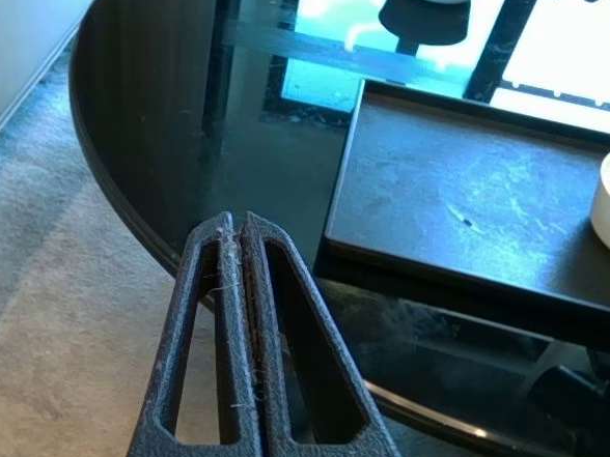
(1) If you measured from the camera, would pixel (395, 220) or pixel (36, 255) be closer? Answer in JSON.
Solution: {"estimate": "pixel (395, 220)"}
(2) Work out how far pixel (95, 247) is from the camera's viewpoint. I need it in centimetres. A rough figure will do. Answer in JSON.
Solution: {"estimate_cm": 108}
(3) Which of pixel (268, 171) or pixel (509, 129) is the shorter distance from the camera? Answer in JSON.
Solution: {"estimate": "pixel (268, 171)"}
(4) What is the distance between the camera and pixel (120, 419), in centimetres? A rough figure will do. Answer in JSON.
Solution: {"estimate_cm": 87}
(5) Give the 3D distance separating pixel (36, 255) and pixel (395, 220). I need it in centimetres. A rough figure will do. Answer in JSON.
Solution: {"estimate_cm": 70}
